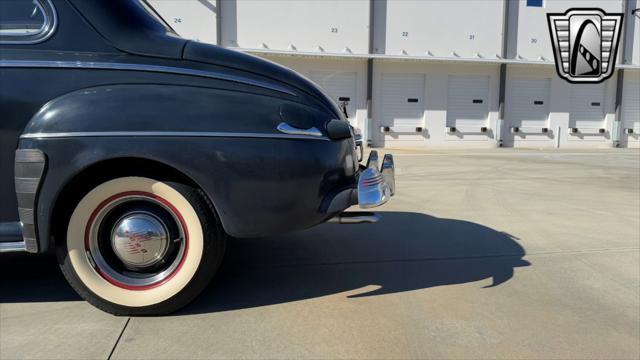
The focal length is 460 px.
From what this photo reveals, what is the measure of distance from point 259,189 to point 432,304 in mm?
1396

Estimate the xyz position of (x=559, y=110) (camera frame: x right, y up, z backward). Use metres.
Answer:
(10.57, 3.07, -20.23)

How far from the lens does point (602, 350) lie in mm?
2475

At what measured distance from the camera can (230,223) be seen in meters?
2.65

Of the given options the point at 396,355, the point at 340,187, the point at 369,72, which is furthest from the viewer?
the point at 369,72

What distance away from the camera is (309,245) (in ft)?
14.0

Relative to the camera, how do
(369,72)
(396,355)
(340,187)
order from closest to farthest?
(396,355) → (340,187) → (369,72)

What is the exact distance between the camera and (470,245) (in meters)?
4.36

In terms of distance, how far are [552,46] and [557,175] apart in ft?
40.5

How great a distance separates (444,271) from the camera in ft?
12.0

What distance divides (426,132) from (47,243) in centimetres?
1778

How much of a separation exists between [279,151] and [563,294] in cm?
226

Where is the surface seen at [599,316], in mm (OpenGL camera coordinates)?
(1763, -861, -2893)

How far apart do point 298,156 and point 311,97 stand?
469 mm

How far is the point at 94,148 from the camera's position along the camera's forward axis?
97.0 inches

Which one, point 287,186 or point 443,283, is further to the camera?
point 443,283

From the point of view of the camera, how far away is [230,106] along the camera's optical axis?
260 centimetres

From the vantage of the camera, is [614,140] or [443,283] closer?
[443,283]

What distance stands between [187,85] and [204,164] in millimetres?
455

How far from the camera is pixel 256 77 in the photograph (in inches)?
107

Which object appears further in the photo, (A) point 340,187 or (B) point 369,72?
(B) point 369,72

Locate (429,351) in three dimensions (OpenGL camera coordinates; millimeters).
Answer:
(581, -911, -2436)

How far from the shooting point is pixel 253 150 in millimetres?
2596
